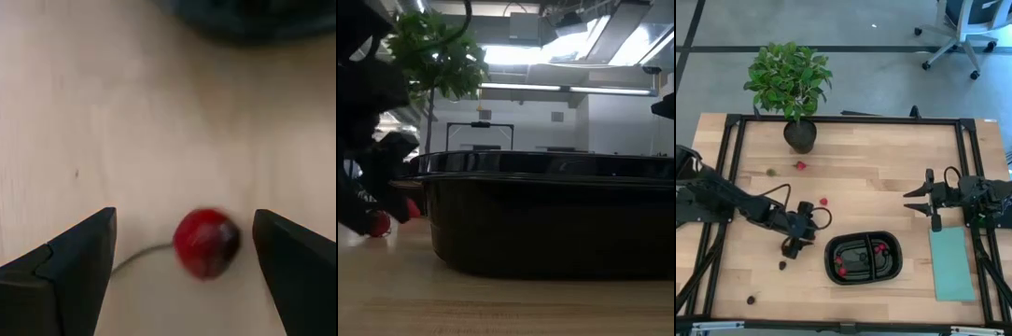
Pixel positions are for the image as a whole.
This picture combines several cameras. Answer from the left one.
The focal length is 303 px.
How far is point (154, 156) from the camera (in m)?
0.141
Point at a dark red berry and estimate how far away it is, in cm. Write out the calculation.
Position in the image: (205, 244)
Opposite edges: (182, 265), (229, 218)
Apparent size = √((229 − 182)² + (265 − 218)²) = 66 px
True size ≈ 2.5 cm
Depth = focal length × true size ÷ apparent size = 303 × 2.5 ÷ 66 = 11.5 cm
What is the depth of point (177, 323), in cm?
11.8
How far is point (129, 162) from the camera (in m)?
0.141
